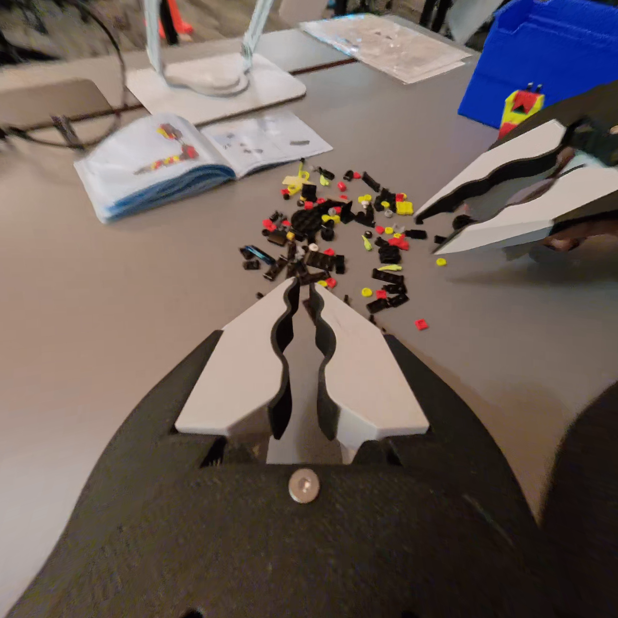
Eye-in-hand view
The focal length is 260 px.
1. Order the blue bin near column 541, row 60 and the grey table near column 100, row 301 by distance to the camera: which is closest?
grey table
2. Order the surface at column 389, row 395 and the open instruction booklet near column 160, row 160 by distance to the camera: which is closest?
surface at column 389, row 395
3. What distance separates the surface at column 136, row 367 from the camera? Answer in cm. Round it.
18
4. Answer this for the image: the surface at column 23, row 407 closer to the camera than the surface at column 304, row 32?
Yes.
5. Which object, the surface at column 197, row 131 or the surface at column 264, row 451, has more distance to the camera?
surface at column 197, row 131
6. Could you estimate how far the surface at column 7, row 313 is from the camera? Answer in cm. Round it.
19
